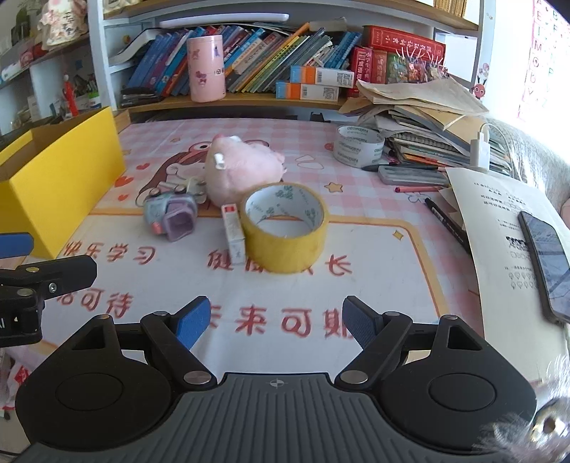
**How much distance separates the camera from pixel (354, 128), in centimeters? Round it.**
Around 42 centimeters

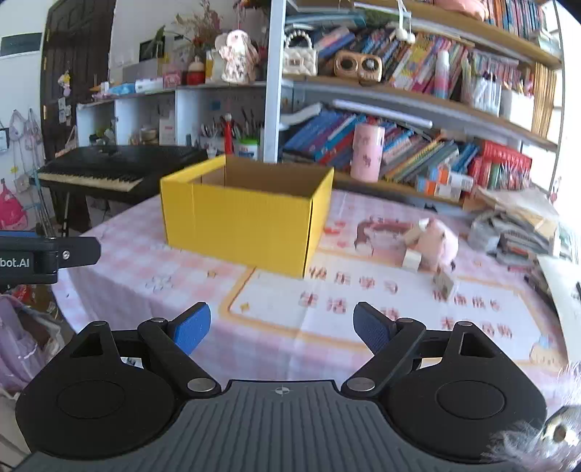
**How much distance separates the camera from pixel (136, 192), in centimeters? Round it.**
Around 65 centimeters

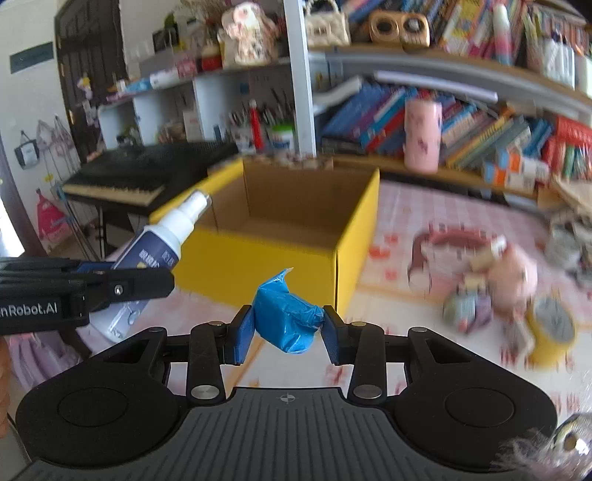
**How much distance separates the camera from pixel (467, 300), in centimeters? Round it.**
Around 26 centimeters

